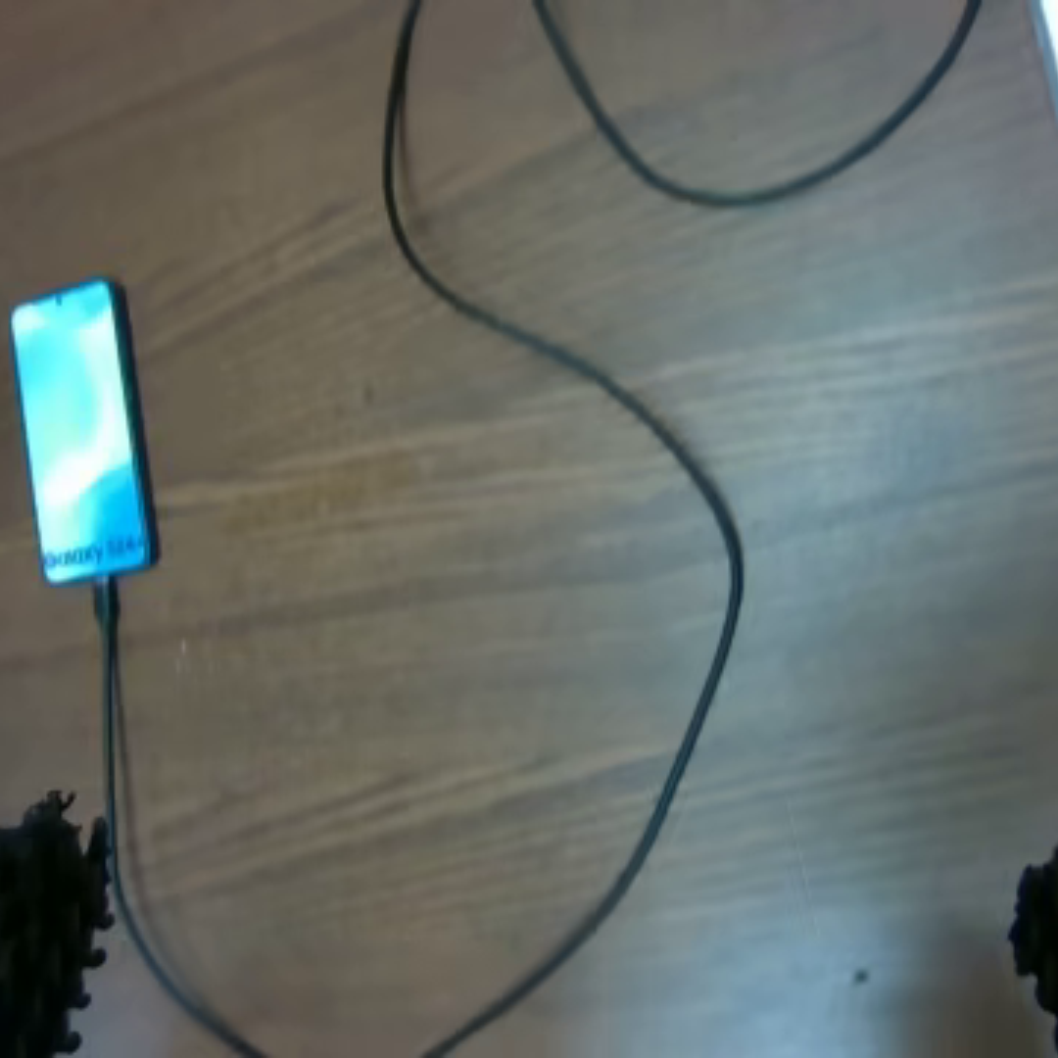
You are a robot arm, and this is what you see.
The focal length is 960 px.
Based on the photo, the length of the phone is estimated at 15.7 cm.
